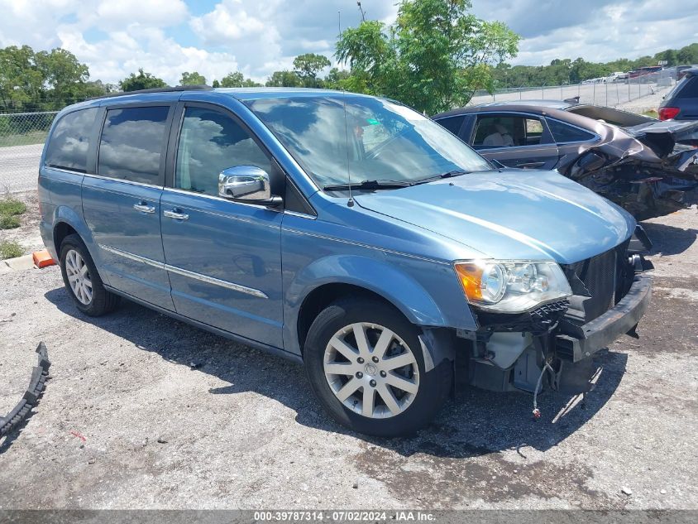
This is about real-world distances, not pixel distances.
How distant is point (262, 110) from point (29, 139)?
17149 millimetres

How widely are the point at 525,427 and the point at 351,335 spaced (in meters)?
1.13

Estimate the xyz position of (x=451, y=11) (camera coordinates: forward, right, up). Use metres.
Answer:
(10.26, 1.74, 4.22)

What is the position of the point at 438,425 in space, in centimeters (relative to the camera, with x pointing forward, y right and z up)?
(356, 53, -96)

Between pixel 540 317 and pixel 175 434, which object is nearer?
pixel 540 317

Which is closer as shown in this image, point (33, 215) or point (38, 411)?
point (38, 411)

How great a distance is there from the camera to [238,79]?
5543 cm

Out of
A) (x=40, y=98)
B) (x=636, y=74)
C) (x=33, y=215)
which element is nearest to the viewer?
(x=33, y=215)

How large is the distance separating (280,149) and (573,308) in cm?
193

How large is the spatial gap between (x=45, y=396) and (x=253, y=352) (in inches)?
59.2

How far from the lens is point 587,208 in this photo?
12.4ft

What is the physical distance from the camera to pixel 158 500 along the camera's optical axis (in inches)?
121

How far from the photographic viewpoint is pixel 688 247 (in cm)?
691

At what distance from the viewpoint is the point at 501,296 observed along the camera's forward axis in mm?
2958

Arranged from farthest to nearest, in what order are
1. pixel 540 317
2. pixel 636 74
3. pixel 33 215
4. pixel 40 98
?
pixel 636 74, pixel 40 98, pixel 33 215, pixel 540 317

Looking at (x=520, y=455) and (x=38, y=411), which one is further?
(x=38, y=411)

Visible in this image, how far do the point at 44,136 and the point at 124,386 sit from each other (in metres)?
15.4

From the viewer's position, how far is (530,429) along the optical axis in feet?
11.4

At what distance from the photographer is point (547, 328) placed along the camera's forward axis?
9.66ft

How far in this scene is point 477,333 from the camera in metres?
3.03

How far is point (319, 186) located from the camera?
361 cm

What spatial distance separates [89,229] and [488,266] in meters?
3.77

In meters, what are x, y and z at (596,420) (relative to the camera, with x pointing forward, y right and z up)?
(3.51, 1.43, -0.91)
